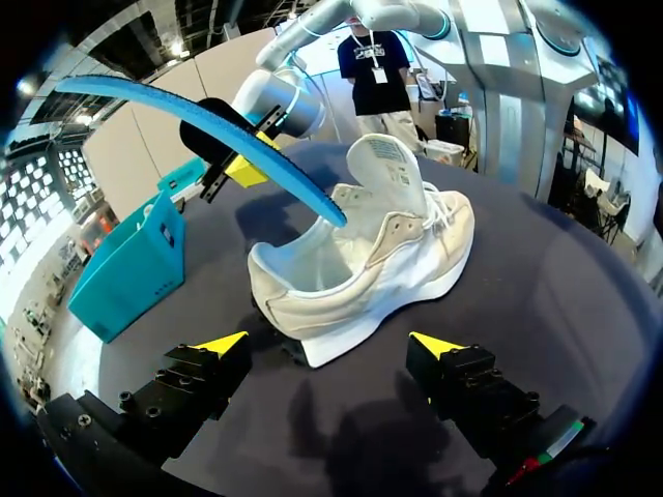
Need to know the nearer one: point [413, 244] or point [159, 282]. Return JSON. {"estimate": "point [413, 244]"}
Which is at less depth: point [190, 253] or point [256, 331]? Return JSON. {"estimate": "point [256, 331]"}
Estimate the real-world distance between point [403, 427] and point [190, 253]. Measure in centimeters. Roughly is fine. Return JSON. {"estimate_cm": 51}
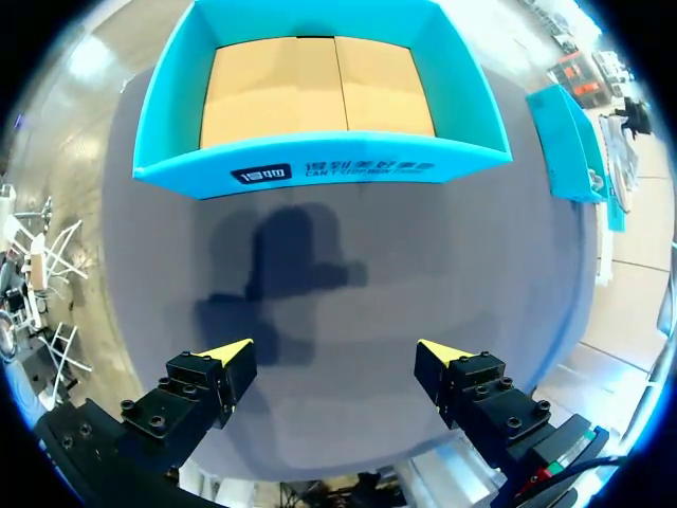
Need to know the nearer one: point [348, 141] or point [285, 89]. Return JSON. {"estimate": "point [348, 141]"}
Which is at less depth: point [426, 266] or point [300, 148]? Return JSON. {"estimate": "point [300, 148]"}
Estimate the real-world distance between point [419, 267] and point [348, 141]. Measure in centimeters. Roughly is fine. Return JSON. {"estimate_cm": 23}
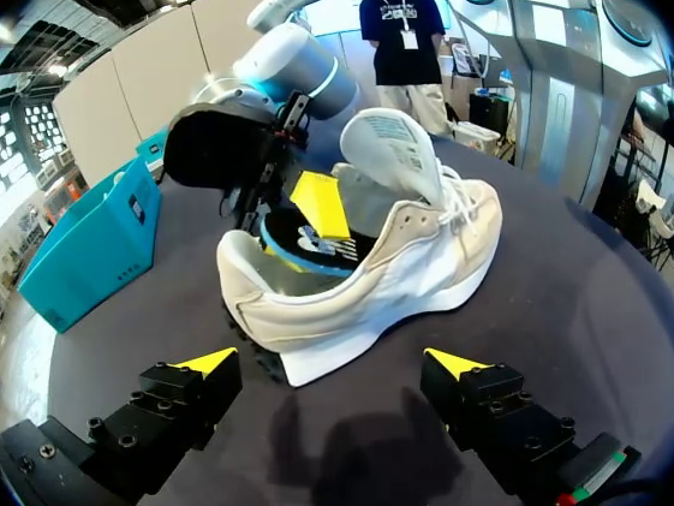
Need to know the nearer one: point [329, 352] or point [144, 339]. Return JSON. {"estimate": "point [329, 352]"}
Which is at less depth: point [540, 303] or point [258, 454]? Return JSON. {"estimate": "point [258, 454]"}
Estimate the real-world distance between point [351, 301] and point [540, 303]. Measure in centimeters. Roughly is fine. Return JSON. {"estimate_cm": 20}
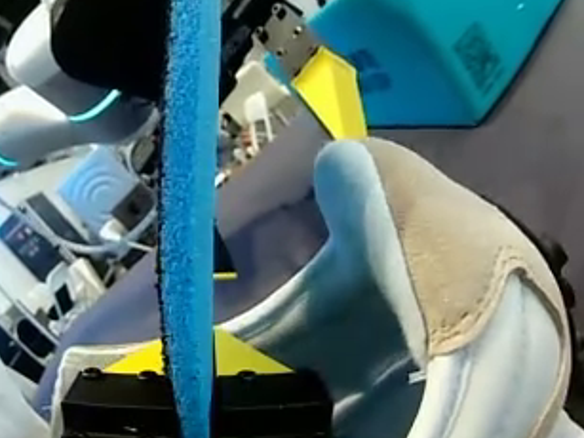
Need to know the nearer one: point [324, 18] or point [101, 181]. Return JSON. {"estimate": "point [324, 18]"}
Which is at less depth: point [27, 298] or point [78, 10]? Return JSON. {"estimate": "point [78, 10]"}
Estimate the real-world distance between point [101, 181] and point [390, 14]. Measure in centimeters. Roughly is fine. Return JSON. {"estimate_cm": 306}
